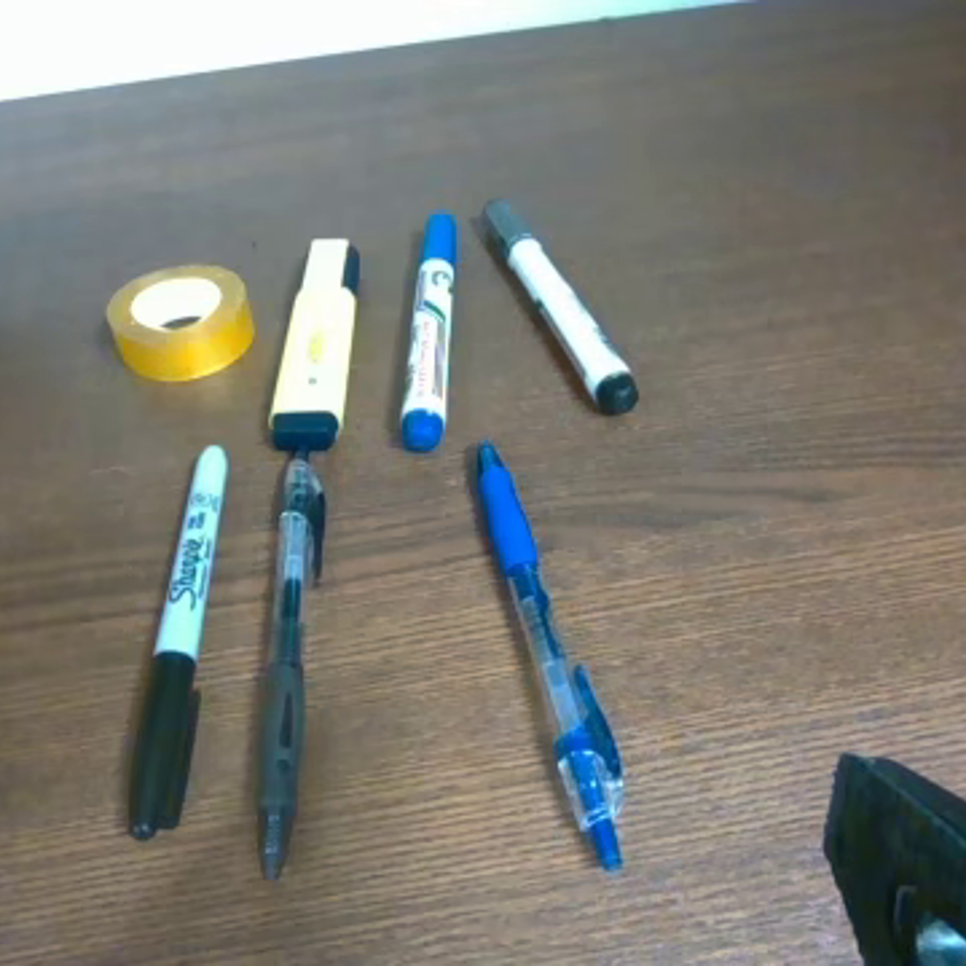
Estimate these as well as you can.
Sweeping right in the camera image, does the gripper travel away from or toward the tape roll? away from
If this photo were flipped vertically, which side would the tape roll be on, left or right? left
